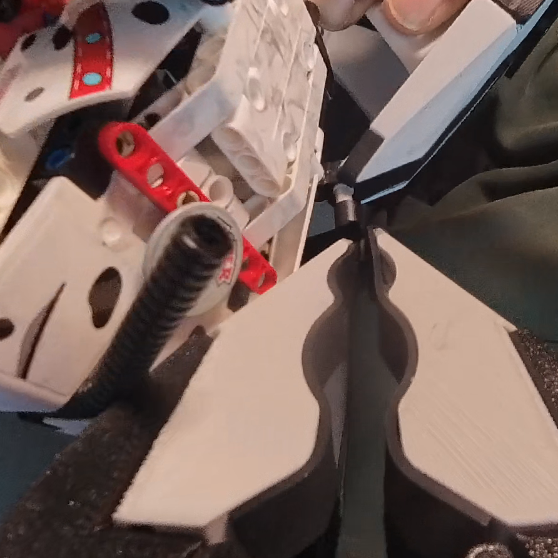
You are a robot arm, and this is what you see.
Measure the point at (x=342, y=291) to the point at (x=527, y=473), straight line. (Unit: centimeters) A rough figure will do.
6
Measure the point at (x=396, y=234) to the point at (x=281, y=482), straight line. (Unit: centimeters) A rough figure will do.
33
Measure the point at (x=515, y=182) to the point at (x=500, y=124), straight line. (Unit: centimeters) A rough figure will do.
6
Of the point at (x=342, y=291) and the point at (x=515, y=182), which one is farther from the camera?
point at (x=515, y=182)
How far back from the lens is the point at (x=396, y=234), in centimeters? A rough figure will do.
38
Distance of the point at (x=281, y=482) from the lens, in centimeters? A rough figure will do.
7
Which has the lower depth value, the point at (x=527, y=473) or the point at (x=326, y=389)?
point at (x=527, y=473)
